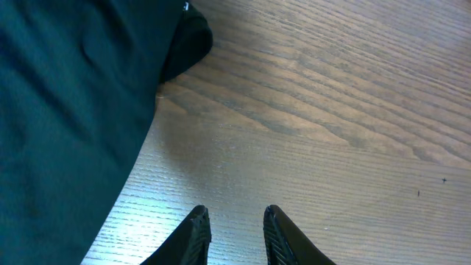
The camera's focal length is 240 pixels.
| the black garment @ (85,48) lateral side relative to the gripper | left |
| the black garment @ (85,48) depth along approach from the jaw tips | 3.9 inches |
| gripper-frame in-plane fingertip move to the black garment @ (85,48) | 4.0 inches to the left, 2.1 inches up |
